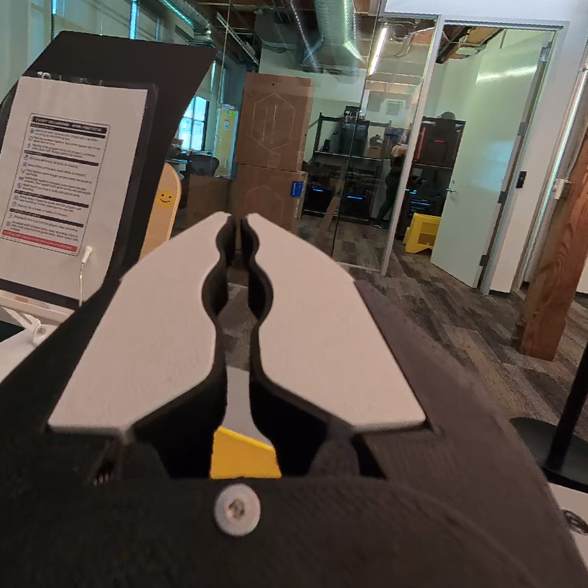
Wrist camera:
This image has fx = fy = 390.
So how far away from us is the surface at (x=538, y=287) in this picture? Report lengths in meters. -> 2.770 meters
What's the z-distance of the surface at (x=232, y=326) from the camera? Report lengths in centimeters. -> 240.5 centimeters
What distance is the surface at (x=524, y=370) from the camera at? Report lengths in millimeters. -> 2658 millimeters
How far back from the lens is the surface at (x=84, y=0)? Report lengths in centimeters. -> 372.2 centimeters
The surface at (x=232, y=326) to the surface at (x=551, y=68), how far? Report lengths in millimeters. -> 3462 millimeters
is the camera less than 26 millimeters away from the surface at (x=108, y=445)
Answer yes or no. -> No
